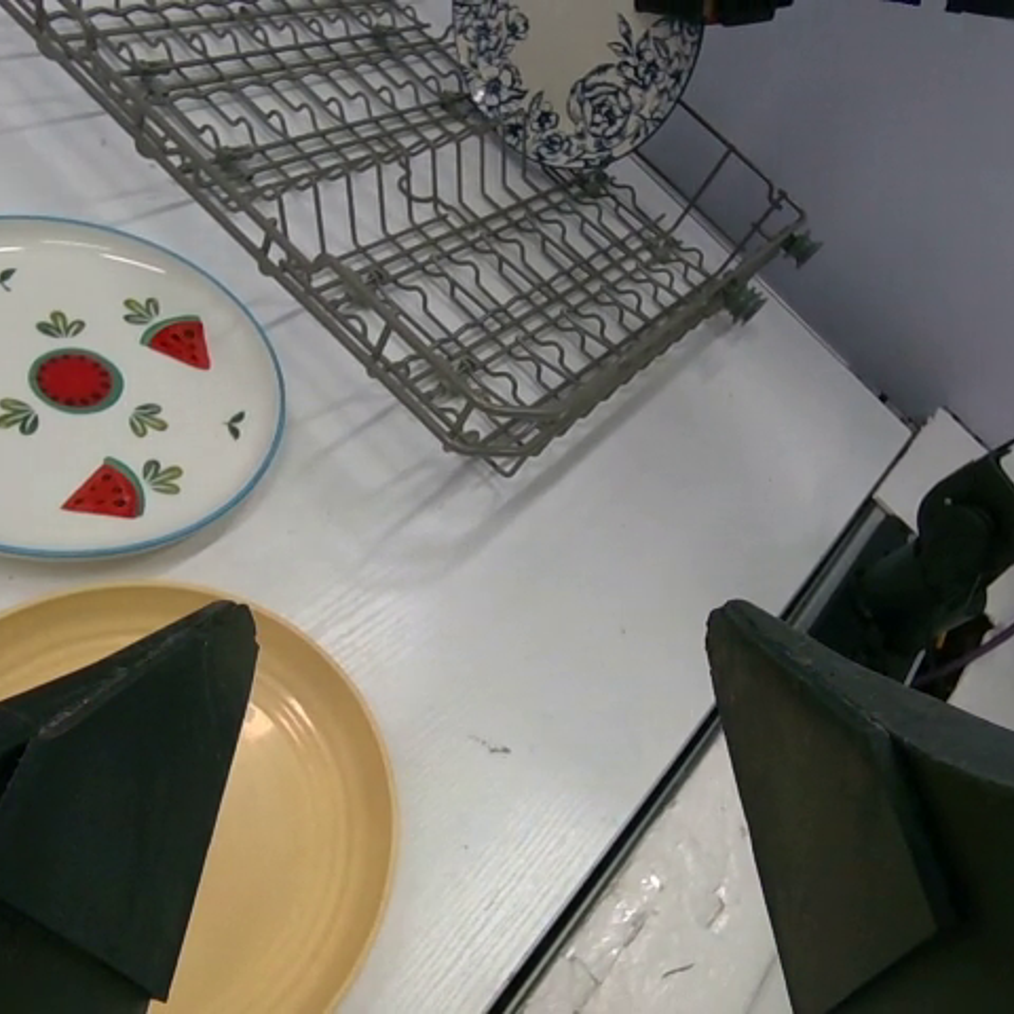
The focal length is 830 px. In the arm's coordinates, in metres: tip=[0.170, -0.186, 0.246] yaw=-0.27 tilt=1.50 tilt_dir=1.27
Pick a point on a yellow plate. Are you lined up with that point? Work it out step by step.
Yellow plate: at (292, 892)
Going straight down, the gripper lands at: (253, 872)
Offset right in the image ≈ 0.017 m
Offset up in the image ≈ -0.006 m
Image right, in the arm's axes = (cos(yaw), sin(yaw)) = (cos(-0.27), sin(-0.27)) = (0.964, -0.267)
Image up, in the arm's axes = (-sin(yaw), cos(yaw)) = (0.267, 0.964)
Move = offset right × image right + offset up × image up = 0.017 × (0.964, -0.267) + (-0.006) × (0.267, 0.964) = (0.015, -0.010) m
Target = tip + move = (0.170, -0.186) + (0.015, -0.010) = (0.185, -0.196) m
Length of the move = √(0.015² + (-0.010)²) = 0.018 m
Lined up (within 0.02 m)? 0.018 < 0.02, so yes
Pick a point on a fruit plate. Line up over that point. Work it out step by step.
Fruit plate: at (58, 391)
Going straight down, the gripper lands at: (253, 872)
Offset right in the image ≈ -0.130 m
Offset up in the image ≈ 0.209 m
Image right, in the arm's axes = (cos(yaw), sin(yaw)) = (cos(-0.27), sin(-0.27)) = (0.964, -0.267)
Image up, in the arm's axes = (-sin(yaw), cos(yaw)) = (0.267, 0.964)
Move = offset right × image right + offset up × image up = -0.130 × (0.964, -0.267) + 0.209 × (0.267, 0.964) = (-0.070, 0.236) m
Target = tip + move = (0.170, -0.186) + (-0.070, 0.236) = (0.100, 0.050) m
Length of the move = √((-0.070)² + 0.236²) = 0.246 m
Lined up already (within 0.02 m)? 0.246 ≥ 0.02, so no
